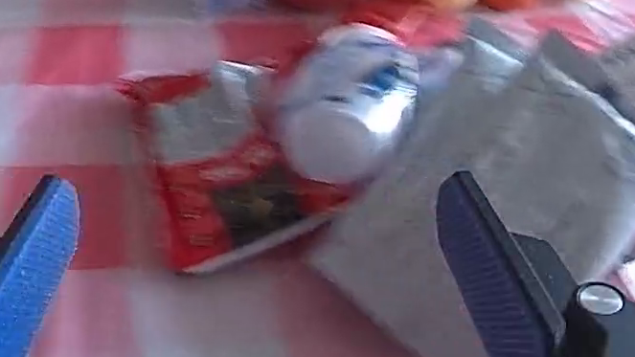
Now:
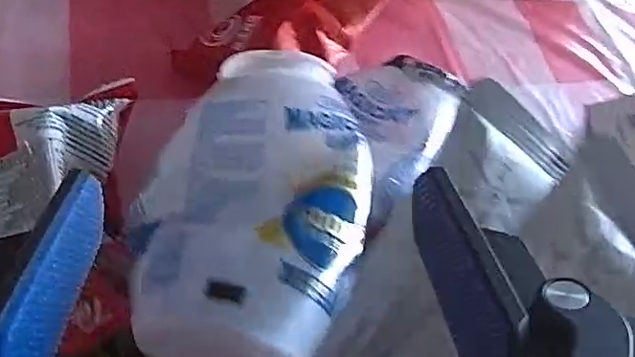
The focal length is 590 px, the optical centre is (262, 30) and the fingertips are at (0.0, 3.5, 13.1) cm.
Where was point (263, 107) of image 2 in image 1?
[349, 44]
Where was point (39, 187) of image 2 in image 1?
[225, 100]
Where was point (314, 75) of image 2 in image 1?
[380, 34]
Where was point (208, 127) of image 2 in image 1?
[317, 61]
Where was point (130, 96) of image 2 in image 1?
[272, 66]
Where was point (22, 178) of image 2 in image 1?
[216, 98]
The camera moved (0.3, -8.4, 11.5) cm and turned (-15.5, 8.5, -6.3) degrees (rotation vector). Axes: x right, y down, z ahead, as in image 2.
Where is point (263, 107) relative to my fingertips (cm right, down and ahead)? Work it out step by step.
In image 1: (349, 44)
Lens distortion: small
With the camera's turn undone = (349, 44) rotated by (15.5, -8.5, 6.3) degrees = (269, -113)
Shift in y = -113 - 107 = -220 px
Pixels from centre = -113 - 30 = -143 px
Depth = (focal length * move down - pixels from centre * move ahead) / shift = (590 * (-8.4) - (-143) * 11.5) / (-220) = (-4956 - (-1644.5)) / (-220) = -3311.5 / (-220) = 15.1 cm
Right of the camera = (x - centre x) * depth / focal length = (263 - 262) * 15.1 / 590 = 0.0 cm
Down from the camera = (y - centre y) * depth / focal length = (107 - 30) * 15.1 / 590 = 2.0 cm
From the fingertips = (right, down, depth) - fingertips = (0.0, 2.0, 15.1) - (0.0, 3.5, 13.1) = (0.0, -1.5, 2.0) cm
Is that point where the fingertips would close? no
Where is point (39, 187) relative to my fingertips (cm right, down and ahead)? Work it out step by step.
In image 1: (225, 100)
Lens distortion: noticeable, but triangulation still works here
With the camera's turn undone = (225, 100) rotated by (15.5, -8.5, 6.3) degrees = (136, -70)
Shift in y = -70 - 187 = -257 px
Pixels from centre = -70 - 30 = -100 px
Depth = (focal length * move down - pixels from centre * move ahead) / shift = (590 * (-8.4) - (-100) * 11.5) / (-257) = (-4956 - (-1150)) / (-257) = -3806 / (-257) = 14.8 cm
Right of the camera: about -6.0 cm
Down from the camera: about 4.3 cm
From the fingertips = (right, down, depth) - fingertips = (-6.0, 4.3, 14.8) - (0.0, 3.5, 13.1) = (-6.0, 0.8, 1.7) cm
Is that point where the fingertips would close? no
